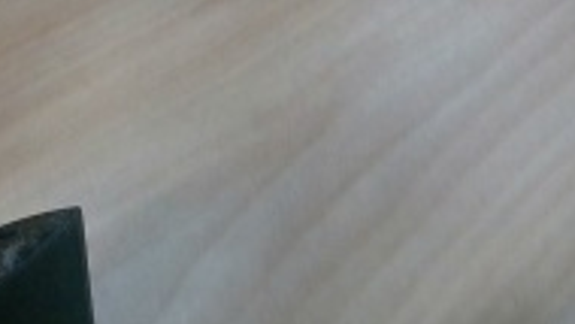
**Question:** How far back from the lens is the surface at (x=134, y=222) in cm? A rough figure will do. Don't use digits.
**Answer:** Fourteen centimetres.

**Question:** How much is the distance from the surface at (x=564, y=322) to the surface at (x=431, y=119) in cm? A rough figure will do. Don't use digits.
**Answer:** Five centimetres.

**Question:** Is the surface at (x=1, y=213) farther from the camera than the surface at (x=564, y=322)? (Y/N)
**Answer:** Y.

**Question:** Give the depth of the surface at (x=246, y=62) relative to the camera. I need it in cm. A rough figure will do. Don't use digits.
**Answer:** Sixteen centimetres.

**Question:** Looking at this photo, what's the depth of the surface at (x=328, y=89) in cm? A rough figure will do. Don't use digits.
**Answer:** Fifteen centimetres.

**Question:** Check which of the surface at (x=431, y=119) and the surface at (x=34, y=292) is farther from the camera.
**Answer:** The surface at (x=431, y=119).

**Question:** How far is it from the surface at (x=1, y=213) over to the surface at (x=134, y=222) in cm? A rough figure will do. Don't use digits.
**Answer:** Three centimetres.

